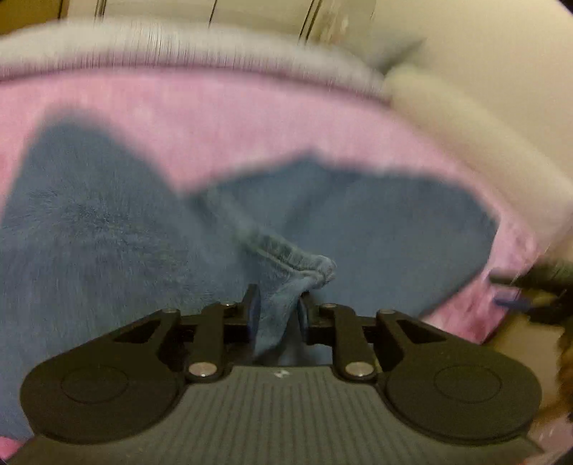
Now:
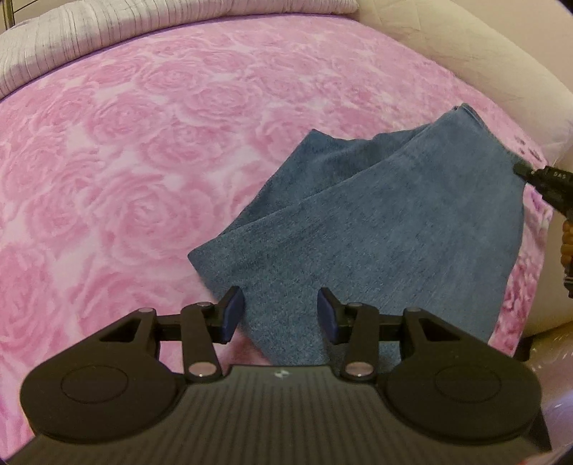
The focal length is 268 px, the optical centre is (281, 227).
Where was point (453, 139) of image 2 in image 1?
[426, 181]
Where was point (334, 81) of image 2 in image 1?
[346, 140]
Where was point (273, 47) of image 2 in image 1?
[307, 107]
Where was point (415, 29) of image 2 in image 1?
[435, 118]
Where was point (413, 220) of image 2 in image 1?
[372, 212]
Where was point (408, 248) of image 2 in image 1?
[361, 222]
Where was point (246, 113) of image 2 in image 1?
[271, 138]
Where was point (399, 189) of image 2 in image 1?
[365, 193]
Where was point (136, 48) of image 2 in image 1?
[203, 78]
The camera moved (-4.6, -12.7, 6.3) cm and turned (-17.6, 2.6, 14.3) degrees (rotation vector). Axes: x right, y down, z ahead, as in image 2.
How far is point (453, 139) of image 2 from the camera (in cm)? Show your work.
In image 1: (426, 181)
Lens distortion: too large to triangulate
Estimated depth ≈ 28.4 cm
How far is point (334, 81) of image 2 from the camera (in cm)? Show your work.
In image 1: (346, 140)
Lens distortion: too large to triangulate
Estimated depth ≈ 42.6 cm
